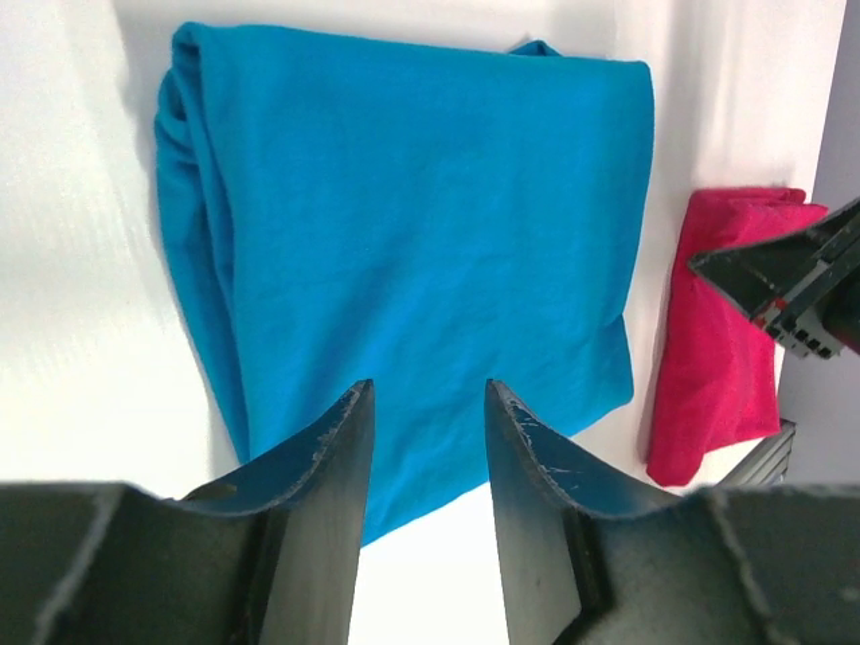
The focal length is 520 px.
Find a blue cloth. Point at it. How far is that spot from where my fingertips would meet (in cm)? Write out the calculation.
Where the fingertips would meet: at (423, 383), depth ≈ 14.9 cm
Blue cloth: at (410, 218), depth ≈ 20.7 cm
Ahead = object depth − fingertip depth = 20.7 − 14.9 = 5.8 cm
Right of the fingertips ≈ -0.6 cm
Down from the fingertips ≈ -5.8 cm
Total distance = √(ahead² + right² + down²) = √(5.8² + (-0.6)² + (-5.8)²) = 8.2 cm
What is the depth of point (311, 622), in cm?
7.5
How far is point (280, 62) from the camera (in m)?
0.16
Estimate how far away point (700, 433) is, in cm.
40.7
